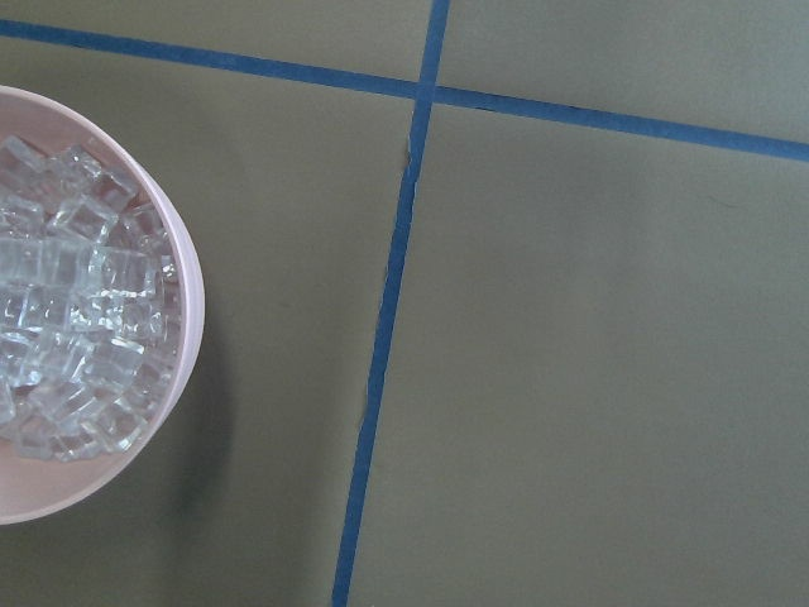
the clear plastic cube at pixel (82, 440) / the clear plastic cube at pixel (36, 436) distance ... 28 mm.
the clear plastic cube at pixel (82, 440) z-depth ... 309 mm.
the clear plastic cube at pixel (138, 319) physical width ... 23 mm.
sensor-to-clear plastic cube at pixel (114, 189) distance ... 311 mm.
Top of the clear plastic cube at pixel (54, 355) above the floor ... 60 mm.
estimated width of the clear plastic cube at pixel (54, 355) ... 29 mm.
